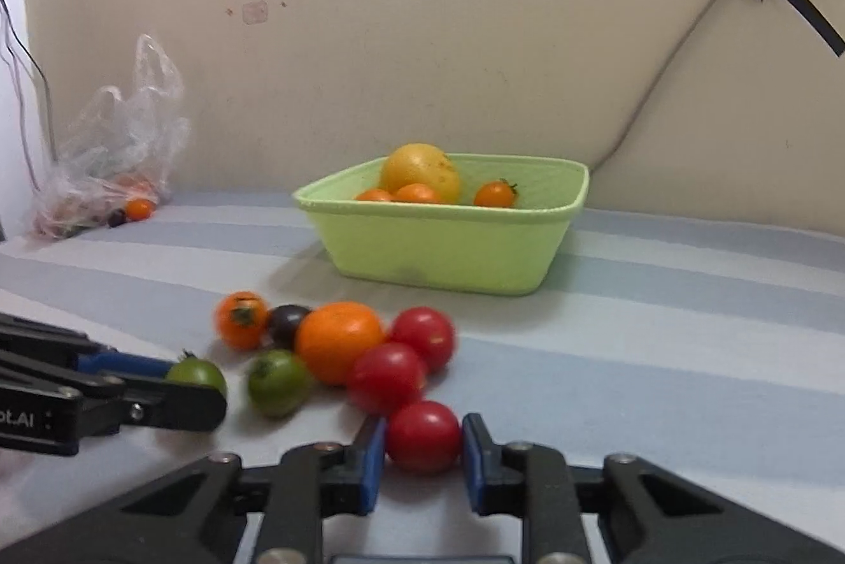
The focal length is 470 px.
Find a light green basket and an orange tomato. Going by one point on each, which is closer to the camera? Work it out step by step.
Light green basket: at (418, 245), depth ≈ 25.6 cm
Orange tomato: at (333, 334), depth ≈ 19.3 cm
Compare the depths: 19.3 < 25.6
Closer to the camera: orange tomato
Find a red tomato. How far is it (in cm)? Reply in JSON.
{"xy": [422, 438], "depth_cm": 13.9}
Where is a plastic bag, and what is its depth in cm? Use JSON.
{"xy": [121, 147], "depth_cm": 48.4}
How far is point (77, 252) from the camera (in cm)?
41.9
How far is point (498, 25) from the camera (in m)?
0.37
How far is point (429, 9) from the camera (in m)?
0.38
